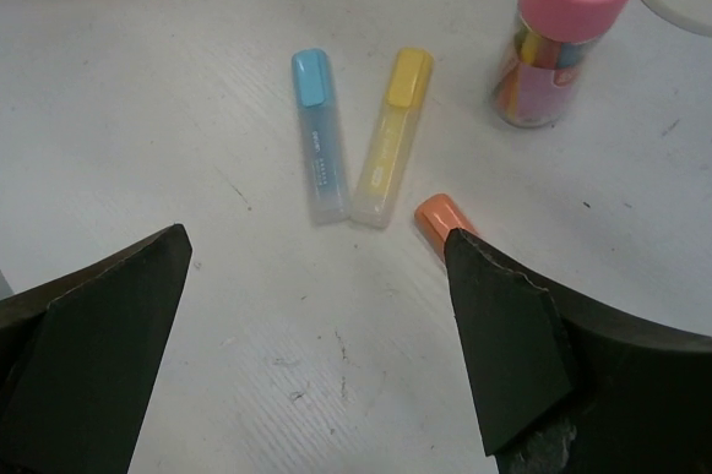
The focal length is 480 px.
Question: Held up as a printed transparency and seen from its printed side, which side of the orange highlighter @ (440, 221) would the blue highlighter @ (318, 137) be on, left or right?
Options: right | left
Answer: left

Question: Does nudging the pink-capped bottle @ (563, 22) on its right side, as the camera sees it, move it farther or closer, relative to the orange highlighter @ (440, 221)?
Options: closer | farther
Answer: closer

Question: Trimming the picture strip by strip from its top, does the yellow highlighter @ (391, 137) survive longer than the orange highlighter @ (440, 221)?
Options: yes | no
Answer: no

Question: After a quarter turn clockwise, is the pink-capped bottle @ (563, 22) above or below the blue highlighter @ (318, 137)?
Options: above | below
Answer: below

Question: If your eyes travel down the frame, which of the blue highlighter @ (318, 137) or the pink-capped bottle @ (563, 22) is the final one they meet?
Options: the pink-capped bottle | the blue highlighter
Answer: the blue highlighter

